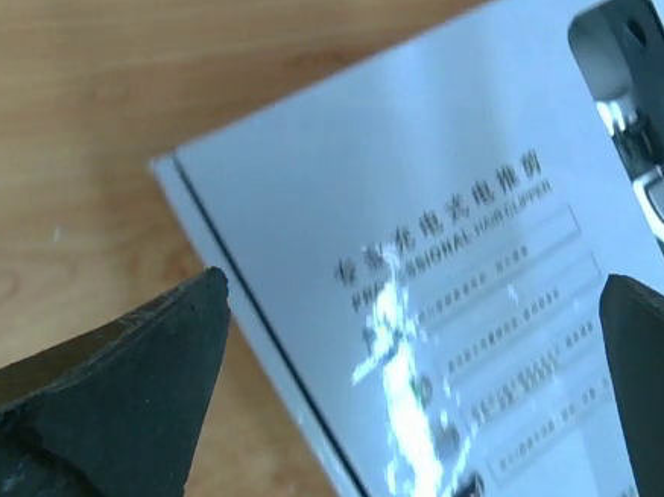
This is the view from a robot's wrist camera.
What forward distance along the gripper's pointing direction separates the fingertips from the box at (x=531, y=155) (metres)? 0.084m
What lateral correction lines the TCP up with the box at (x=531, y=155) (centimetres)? 4.1cm right
